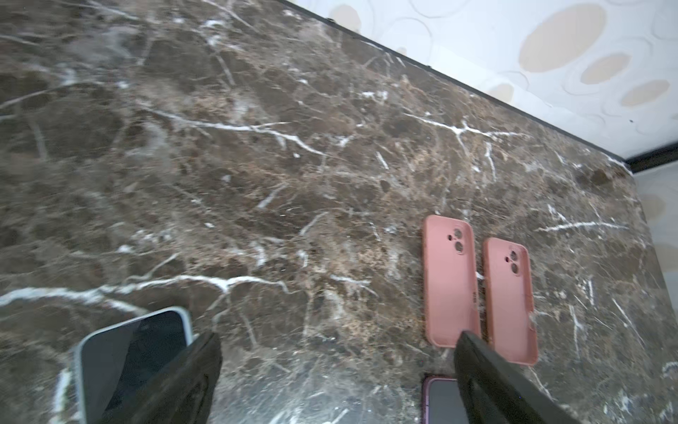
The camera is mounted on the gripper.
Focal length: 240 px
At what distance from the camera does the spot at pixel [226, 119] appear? 27.4 cm.
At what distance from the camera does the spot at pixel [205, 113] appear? 26.8 cm.
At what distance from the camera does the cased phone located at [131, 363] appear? 18.9 cm.
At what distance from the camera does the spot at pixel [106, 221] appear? 21.4 cm.
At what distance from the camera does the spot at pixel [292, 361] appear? 23.0 cm.
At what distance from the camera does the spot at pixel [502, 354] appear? 30.3 cm.
